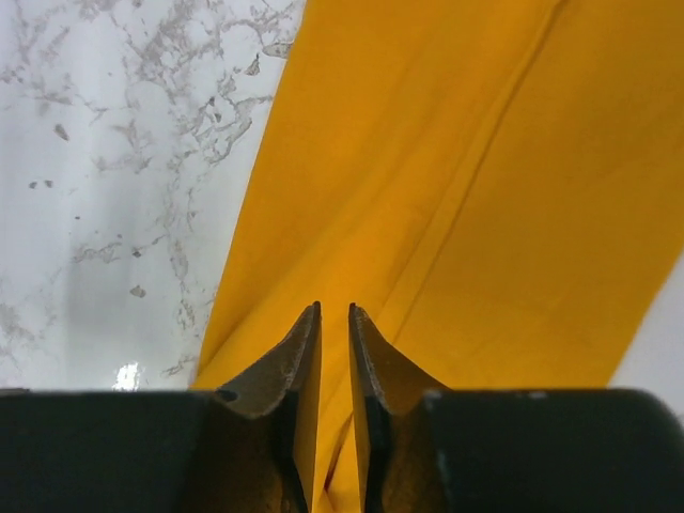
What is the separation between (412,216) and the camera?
0.20m

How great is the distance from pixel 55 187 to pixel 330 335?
193 mm

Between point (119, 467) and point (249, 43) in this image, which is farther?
point (249, 43)

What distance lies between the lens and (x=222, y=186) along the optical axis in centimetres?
22.9

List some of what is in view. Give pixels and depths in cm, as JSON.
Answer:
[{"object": "yellow cloth", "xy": [460, 192], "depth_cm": 19.5}]

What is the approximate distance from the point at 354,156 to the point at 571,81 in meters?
0.10

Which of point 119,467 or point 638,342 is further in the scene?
point 638,342

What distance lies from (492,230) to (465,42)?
0.09 m

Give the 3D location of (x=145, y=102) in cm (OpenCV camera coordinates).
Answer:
(-10.7, -8.6, 22.9)

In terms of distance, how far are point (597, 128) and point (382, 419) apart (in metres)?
0.18

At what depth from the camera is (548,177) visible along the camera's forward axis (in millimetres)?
187

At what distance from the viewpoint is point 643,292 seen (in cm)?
18.9

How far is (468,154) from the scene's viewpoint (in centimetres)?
19.2

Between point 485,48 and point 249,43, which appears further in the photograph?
point 249,43

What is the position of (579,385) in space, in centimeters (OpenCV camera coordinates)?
(11.8, 6.3, 20.4)

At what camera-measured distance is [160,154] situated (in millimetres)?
234

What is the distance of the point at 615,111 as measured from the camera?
0.18m

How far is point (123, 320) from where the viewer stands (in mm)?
265
